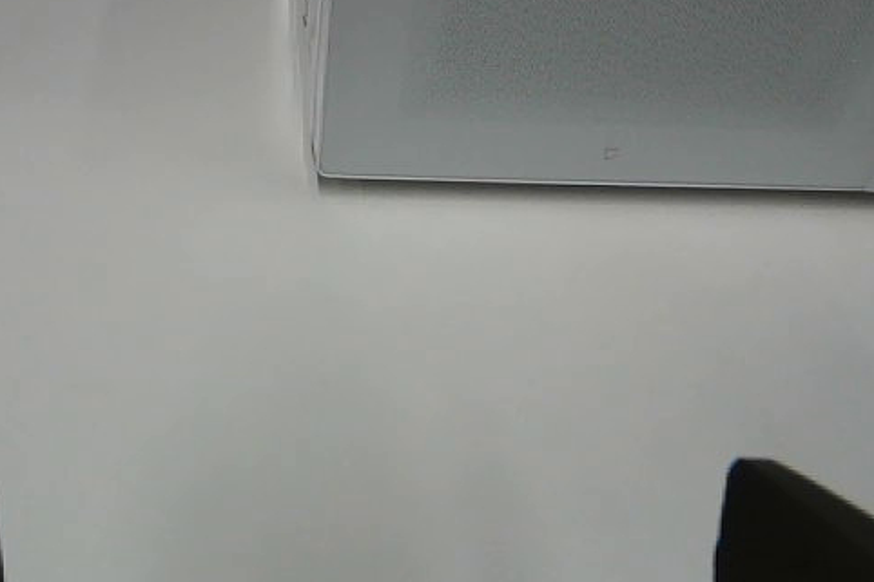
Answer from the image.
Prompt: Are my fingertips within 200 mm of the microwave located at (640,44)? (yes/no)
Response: no

